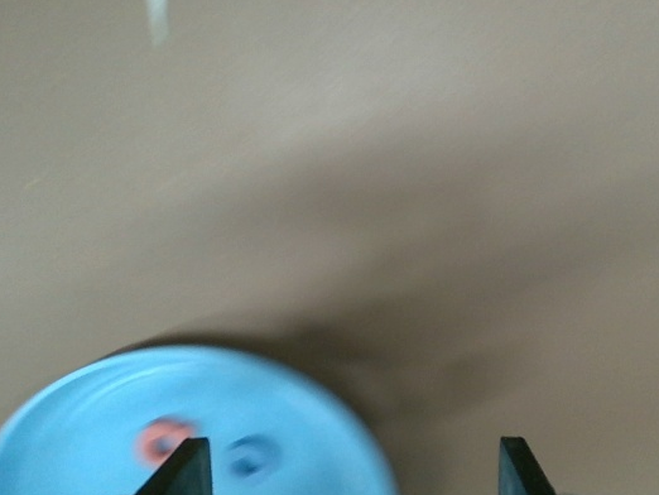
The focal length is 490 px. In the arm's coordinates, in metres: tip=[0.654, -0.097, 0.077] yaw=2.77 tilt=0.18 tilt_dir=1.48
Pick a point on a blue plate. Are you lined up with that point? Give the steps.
Blue plate: at (303, 488)
Where the gripper would land: (358, 341)
Offset right in the image: about -0.031 m
Offset up in the image: about -0.077 m
Image right, in the arm's axes = (cos(yaw), sin(yaw)) = (cos(2.77), sin(2.77)) = (-0.932, 0.363)
Image up, in the arm's axes = (-sin(yaw), cos(yaw)) = (-0.363, -0.932)
Move = offset right * image right + offset up * image up = -0.031 * (-0.932, 0.363) + (-0.077) * (-0.363, -0.932) = (0.057, 0.061) m
New position = tip + move = (0.654, -0.097) + (0.057, 0.061) = (0.711, -0.036) m
Length of the move = sqrt(0.057^2 + 0.061^2) = 0.083 m
Lined up (within 0.02 m)? 0.083 >= 0.02, so no
